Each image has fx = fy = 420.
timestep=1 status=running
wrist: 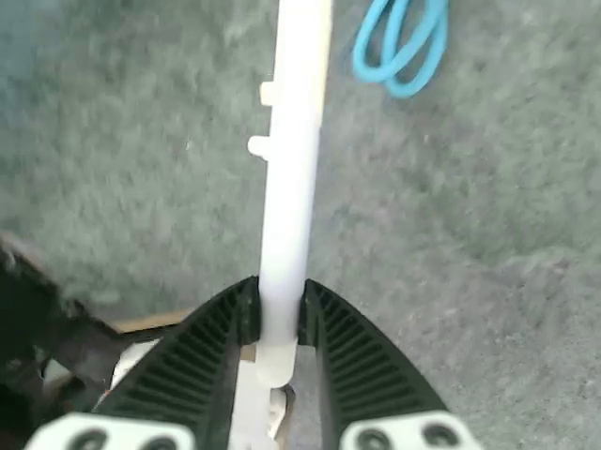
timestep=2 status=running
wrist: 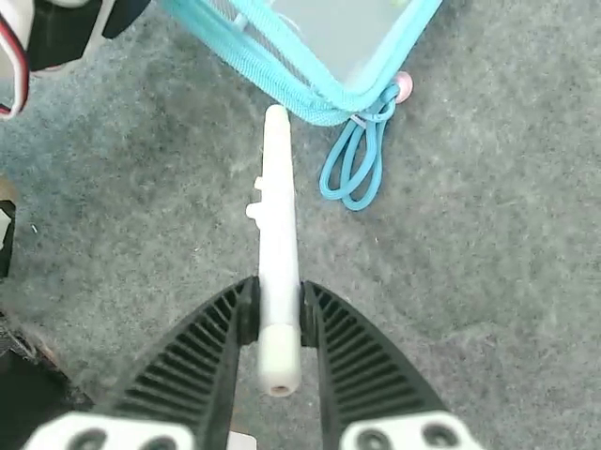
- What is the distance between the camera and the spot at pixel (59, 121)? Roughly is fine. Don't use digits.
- ten inches
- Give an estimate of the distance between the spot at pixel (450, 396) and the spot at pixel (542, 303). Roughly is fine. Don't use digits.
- four inches
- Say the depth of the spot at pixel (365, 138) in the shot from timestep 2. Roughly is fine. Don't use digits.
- eleven inches
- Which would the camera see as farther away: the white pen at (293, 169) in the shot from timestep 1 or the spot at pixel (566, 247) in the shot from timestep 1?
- the spot at pixel (566, 247) in the shot from timestep 1
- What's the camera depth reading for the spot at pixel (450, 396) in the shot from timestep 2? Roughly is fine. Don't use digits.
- eleven inches
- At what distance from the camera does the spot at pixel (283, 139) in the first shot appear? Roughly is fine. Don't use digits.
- four inches
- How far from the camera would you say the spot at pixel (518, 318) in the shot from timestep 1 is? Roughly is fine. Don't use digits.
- ten inches
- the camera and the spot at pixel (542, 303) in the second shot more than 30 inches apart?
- no
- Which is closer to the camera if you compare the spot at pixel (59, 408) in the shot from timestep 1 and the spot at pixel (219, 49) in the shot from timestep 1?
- the spot at pixel (219, 49) in the shot from timestep 1
